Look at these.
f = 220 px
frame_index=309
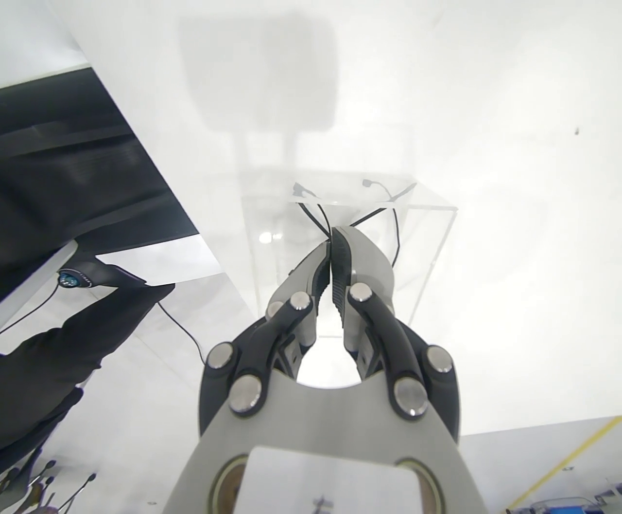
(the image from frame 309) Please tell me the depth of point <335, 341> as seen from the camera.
21.0 centimetres.

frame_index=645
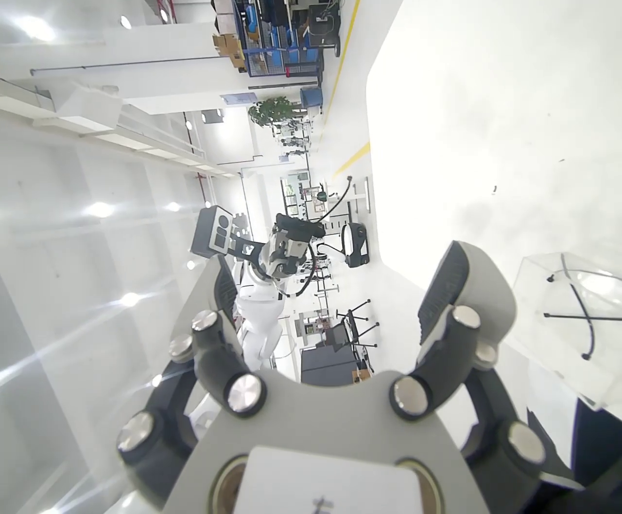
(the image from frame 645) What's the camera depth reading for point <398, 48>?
45.7 centimetres.

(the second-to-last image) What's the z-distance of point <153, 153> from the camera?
11.8 centimetres.

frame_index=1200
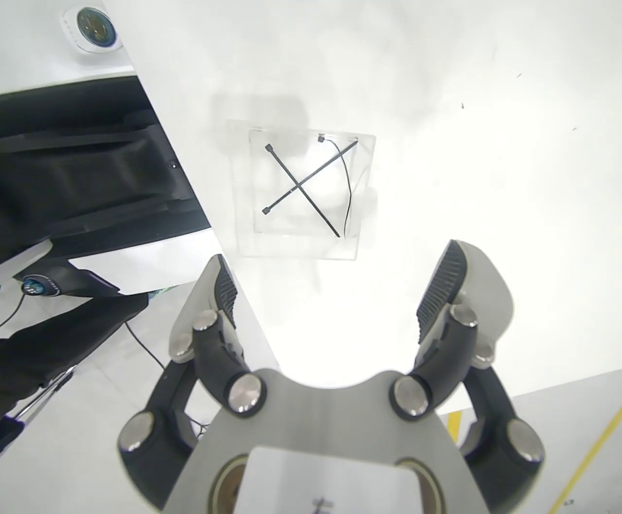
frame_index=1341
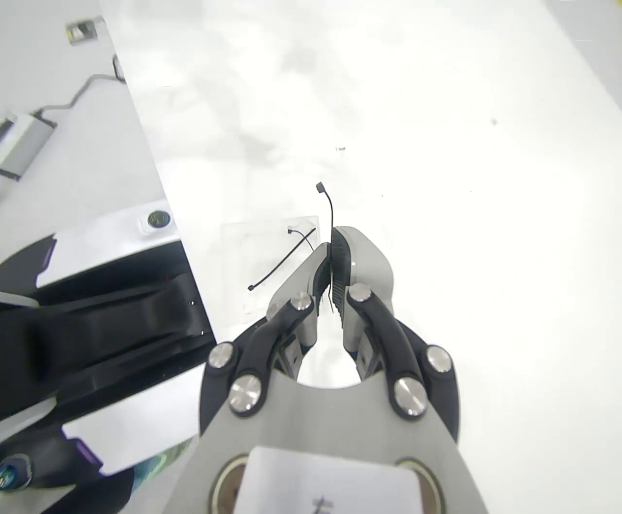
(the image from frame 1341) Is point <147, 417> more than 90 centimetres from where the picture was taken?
No.

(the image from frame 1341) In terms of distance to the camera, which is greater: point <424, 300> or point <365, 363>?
Point <424, 300>.

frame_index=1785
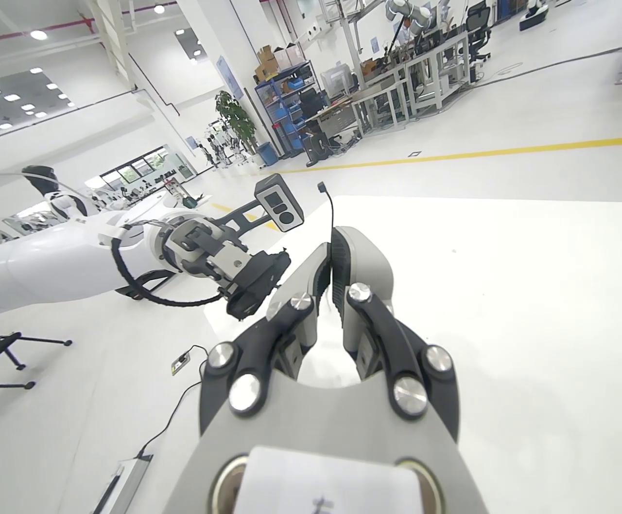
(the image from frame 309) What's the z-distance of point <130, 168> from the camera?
44.3 centimetres.

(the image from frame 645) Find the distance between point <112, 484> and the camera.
349.6 centimetres.

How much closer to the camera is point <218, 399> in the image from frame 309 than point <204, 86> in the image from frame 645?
396.8 centimetres.

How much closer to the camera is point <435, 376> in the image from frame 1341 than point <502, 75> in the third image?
10.5 centimetres.

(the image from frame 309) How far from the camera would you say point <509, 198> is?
13.9 centimetres.

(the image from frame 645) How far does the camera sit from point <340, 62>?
319.5 centimetres.

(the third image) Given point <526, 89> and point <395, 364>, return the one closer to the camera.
Point <526, 89>.

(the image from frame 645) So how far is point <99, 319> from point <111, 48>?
474.6 centimetres.

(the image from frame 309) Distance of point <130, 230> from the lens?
48.8 centimetres.

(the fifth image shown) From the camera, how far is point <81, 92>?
481.5 centimetres.

